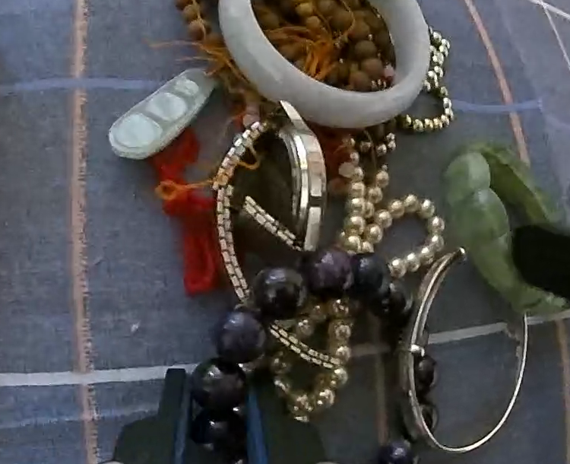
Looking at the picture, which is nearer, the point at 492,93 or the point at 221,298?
the point at 221,298

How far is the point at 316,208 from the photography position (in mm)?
121

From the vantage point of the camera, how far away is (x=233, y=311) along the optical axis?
110mm

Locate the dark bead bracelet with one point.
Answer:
(285, 287)

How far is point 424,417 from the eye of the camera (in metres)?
0.138

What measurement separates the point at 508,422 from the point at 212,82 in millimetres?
163

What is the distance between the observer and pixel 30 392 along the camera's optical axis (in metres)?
0.109

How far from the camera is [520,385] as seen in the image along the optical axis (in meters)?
0.160

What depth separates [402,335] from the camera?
14.3 centimetres

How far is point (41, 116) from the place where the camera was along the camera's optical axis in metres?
0.130

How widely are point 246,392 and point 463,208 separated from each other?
0.305 feet

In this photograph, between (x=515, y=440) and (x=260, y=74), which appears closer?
(x=260, y=74)

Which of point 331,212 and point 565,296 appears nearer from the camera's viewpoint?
point 565,296

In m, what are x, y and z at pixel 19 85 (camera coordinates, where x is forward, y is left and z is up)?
(0.130, 0.085, 0.050)

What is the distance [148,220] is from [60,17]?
85 millimetres

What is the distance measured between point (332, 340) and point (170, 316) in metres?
0.047

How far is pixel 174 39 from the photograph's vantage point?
0.499ft

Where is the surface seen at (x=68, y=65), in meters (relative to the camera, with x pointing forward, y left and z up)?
(0.138, 0.071, 0.058)
